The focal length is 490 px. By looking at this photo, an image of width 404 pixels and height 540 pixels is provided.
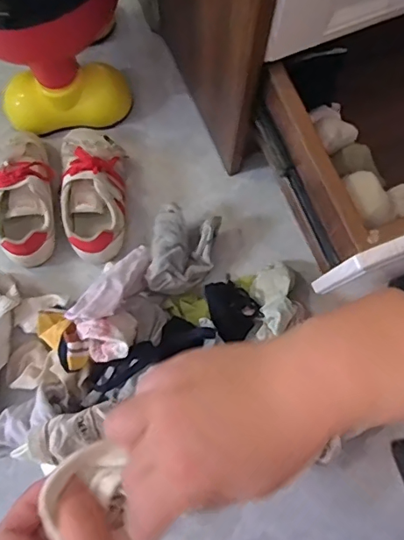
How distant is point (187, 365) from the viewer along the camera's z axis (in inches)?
10.49

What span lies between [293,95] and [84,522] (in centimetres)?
43.7

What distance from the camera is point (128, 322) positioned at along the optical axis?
2.020 ft

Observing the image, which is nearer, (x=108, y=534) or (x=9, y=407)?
(x=108, y=534)

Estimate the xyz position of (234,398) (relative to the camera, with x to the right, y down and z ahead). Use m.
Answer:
(0.015, 0.062, 0.240)

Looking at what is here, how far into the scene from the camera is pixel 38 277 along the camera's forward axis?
0.691 metres

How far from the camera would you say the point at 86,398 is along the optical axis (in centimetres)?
62.3

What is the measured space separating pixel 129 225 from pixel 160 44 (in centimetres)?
34.6

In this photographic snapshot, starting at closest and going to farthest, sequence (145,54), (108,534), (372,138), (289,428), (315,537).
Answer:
1. (289,428)
2. (108,534)
3. (315,537)
4. (372,138)
5. (145,54)

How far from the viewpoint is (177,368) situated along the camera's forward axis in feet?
0.882

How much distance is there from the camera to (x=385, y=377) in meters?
0.235

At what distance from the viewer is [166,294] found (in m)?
0.670

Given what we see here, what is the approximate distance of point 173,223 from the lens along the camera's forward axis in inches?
25.98

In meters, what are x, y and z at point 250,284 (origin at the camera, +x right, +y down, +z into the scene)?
(0.067, 0.020, 0.692)

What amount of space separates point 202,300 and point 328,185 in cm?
24.8

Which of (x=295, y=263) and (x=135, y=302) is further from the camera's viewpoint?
(x=295, y=263)

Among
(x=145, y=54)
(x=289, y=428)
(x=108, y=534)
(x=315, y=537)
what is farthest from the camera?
(x=145, y=54)

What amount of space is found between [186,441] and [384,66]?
1.994 feet

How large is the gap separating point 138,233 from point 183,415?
0.486 meters

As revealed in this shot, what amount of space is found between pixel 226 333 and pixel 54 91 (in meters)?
0.425

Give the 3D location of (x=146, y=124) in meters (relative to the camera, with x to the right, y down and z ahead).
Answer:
(-0.087, -0.229, 0.756)

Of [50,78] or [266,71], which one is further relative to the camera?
[50,78]

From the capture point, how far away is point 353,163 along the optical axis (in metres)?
0.555
